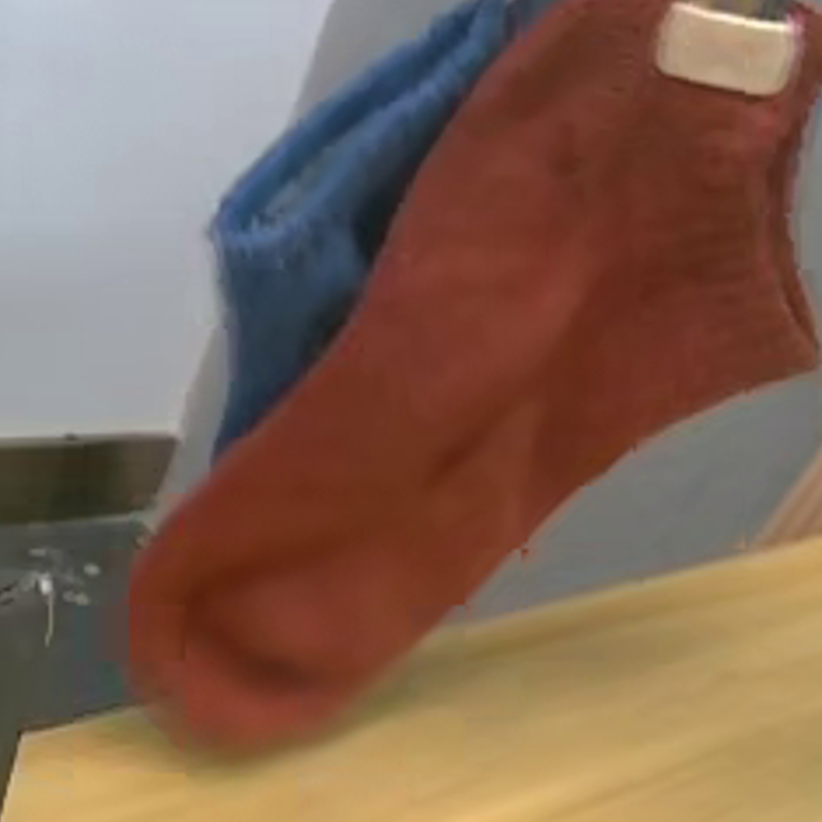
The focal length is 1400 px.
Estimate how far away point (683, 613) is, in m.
0.459
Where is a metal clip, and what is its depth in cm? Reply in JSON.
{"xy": [732, 36], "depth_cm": 23.8}
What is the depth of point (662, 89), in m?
0.249
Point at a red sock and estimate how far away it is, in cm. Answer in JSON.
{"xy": [585, 281], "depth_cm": 27.9}
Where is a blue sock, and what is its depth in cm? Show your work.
Position in the image: (306, 222)
Edge pixels: (287, 135), (398, 208)
Span in pixels = √((398 - 287)² + (208 - 135)²) = 133 px
Actual span ≈ 2.7 cm
Depth = focal length · actual span / span in pixels = 1400 · 2.7 / 133 = 28.4 cm
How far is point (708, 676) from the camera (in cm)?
43.7
